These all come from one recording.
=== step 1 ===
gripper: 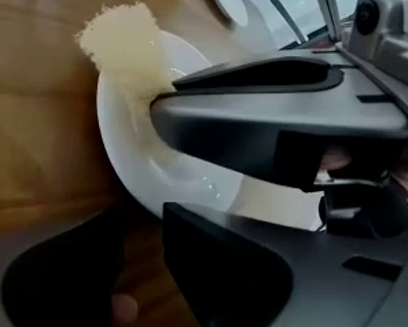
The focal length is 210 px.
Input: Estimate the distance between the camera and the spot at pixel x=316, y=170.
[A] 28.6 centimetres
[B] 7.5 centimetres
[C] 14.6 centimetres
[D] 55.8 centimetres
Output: B
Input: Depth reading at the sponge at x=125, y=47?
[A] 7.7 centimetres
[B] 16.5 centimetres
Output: A
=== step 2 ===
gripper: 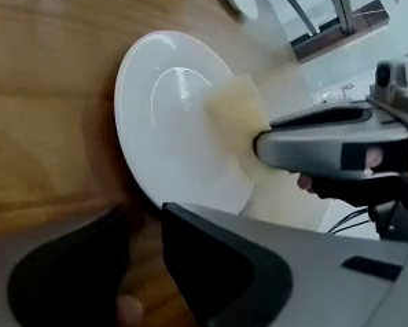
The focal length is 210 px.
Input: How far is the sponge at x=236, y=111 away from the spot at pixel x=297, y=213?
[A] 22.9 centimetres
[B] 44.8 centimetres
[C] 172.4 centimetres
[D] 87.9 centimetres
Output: A
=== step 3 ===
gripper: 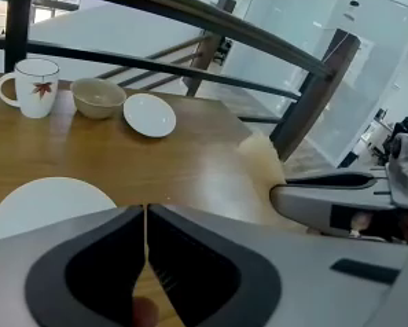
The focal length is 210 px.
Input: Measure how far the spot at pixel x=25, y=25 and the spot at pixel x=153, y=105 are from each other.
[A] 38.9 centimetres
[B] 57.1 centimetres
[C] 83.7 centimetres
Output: A
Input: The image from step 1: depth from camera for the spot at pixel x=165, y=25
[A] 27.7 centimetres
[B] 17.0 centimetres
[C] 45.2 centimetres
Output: B
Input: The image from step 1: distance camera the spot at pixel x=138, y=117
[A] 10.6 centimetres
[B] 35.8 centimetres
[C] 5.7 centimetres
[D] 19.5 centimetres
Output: A
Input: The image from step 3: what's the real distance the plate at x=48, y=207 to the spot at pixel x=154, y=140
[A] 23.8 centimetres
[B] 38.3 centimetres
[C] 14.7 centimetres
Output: A
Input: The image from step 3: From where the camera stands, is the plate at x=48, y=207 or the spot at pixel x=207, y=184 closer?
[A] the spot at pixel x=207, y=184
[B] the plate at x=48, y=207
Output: B
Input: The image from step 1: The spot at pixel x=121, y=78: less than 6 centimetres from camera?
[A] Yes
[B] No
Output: B
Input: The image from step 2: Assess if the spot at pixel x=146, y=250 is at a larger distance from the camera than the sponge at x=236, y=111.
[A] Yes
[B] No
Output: B
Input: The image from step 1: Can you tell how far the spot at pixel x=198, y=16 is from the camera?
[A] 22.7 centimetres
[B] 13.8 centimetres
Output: A
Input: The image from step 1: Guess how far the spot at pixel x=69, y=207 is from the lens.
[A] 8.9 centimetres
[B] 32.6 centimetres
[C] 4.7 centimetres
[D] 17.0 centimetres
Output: A
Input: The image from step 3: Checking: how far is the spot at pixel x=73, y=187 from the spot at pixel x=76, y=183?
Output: 0.7 centimetres
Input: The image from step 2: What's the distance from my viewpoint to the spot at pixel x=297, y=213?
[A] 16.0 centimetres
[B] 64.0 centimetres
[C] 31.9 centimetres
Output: C
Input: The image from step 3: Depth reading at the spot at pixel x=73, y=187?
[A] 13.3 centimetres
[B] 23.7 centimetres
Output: B
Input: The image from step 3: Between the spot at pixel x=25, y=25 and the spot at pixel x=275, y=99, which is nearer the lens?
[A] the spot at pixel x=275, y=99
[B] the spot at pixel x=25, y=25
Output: B
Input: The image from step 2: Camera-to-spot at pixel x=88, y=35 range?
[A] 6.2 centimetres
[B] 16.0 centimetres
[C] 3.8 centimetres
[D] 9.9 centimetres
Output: D
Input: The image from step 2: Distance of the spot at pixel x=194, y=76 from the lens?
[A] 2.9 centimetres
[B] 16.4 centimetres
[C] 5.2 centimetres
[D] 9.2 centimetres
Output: B
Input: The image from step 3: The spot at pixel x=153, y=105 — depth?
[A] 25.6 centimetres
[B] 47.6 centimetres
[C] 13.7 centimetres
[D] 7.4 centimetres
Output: B
